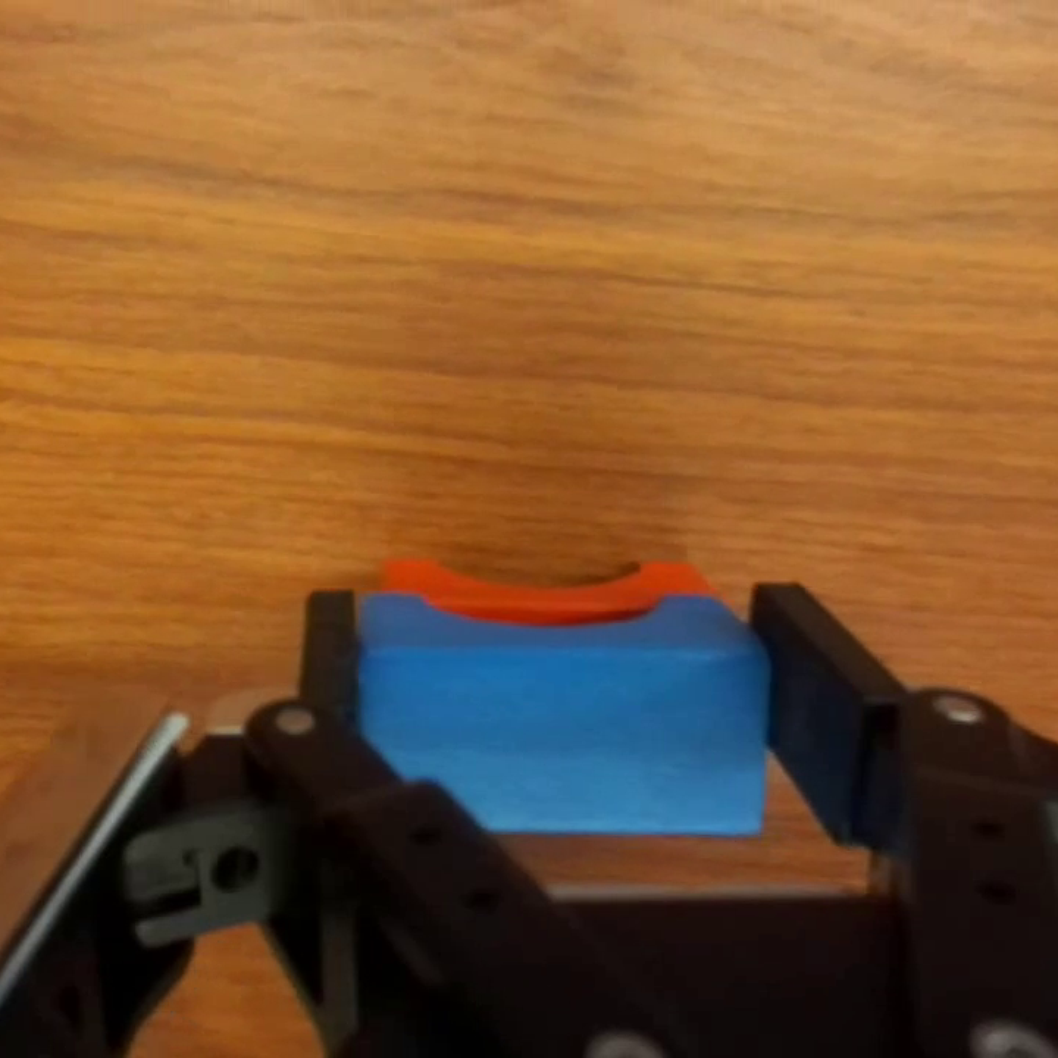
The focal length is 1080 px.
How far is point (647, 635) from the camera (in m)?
0.16
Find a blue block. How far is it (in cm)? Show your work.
Position in the image: (565, 735)
Opposite edges: (562, 831), (564, 626)
Span in the image = sqrt((564 - 562)**2 + (831 - 626)**2) = 205 px
Physical span ~ 3.0 cm
Depth = focal length * physical span / span in the image = 1080 * 3.0 / 205 = 15.8 cm
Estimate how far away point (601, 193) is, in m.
0.20
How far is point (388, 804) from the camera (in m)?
0.10
